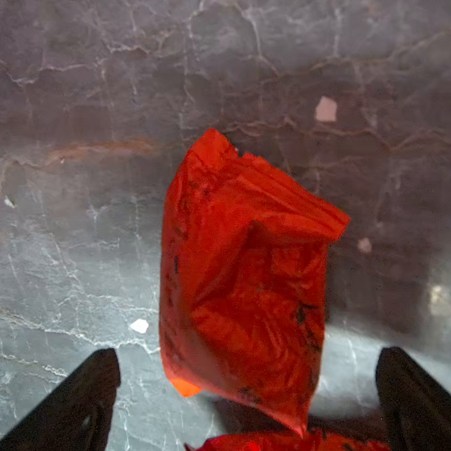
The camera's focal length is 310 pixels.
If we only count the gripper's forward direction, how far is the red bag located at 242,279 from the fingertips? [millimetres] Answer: Approximately 11 millimetres.
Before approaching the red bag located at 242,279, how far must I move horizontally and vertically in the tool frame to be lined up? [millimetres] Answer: Left by 1 millimetre, then up by 24 millimetres.
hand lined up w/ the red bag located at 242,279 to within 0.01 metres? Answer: No.
